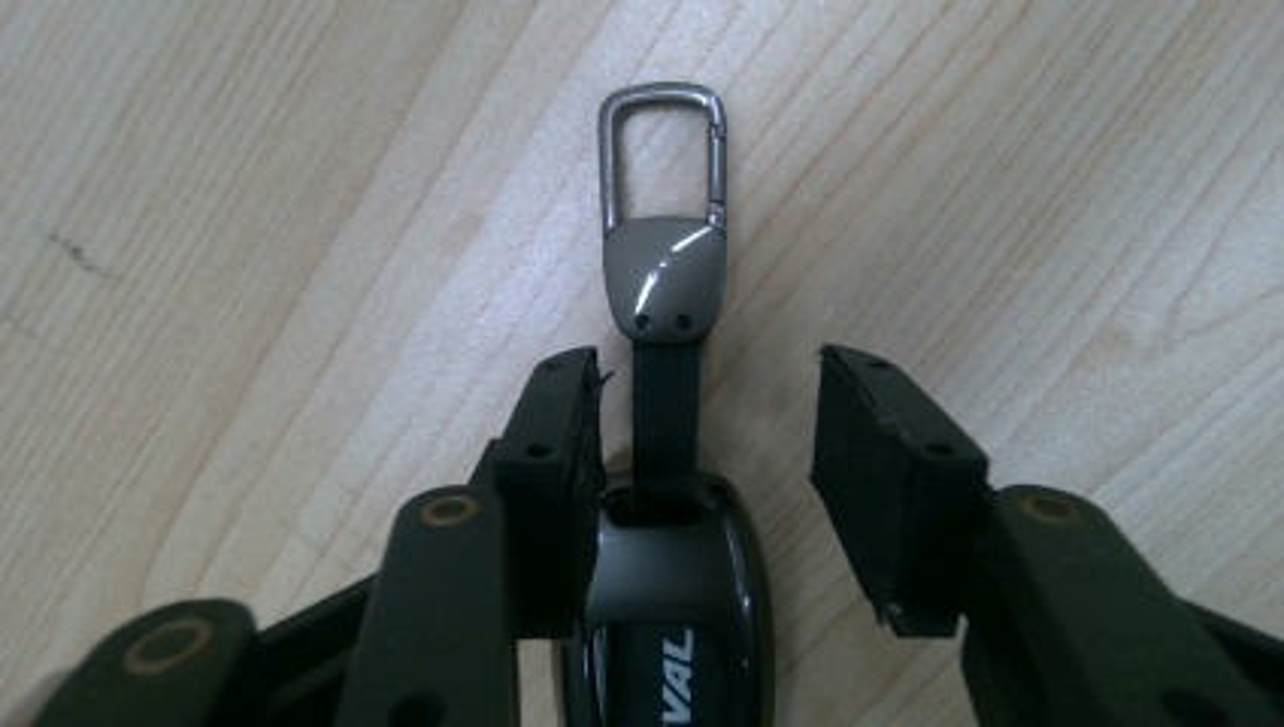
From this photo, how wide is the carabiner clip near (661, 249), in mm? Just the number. 21
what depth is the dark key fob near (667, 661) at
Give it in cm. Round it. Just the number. 10
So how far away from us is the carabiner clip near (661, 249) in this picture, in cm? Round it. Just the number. 11
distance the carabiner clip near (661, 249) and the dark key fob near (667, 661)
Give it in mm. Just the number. 65
